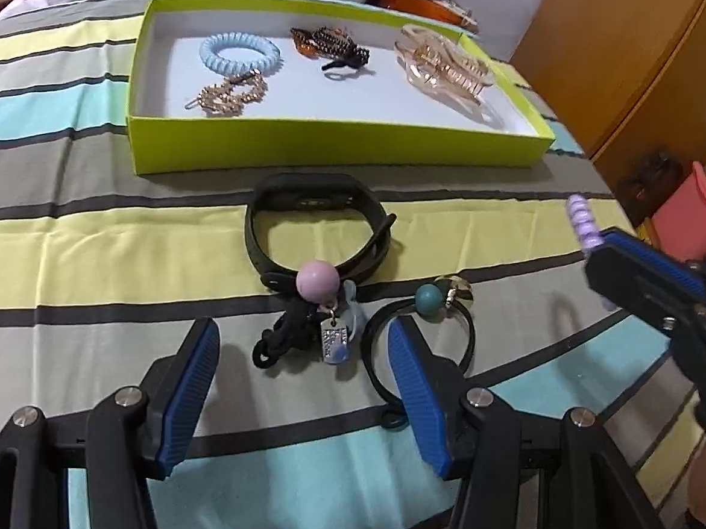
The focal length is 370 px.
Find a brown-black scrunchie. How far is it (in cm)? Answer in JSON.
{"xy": [331, 45], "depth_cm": 25.1}
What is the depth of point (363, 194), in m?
0.17
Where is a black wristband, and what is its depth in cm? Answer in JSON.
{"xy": [318, 230], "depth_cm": 16.6}
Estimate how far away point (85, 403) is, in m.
0.10
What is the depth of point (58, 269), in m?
0.13
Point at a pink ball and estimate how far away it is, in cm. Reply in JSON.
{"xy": [318, 281], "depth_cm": 12.3}
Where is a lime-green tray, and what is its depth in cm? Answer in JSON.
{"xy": [338, 141], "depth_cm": 17.5}
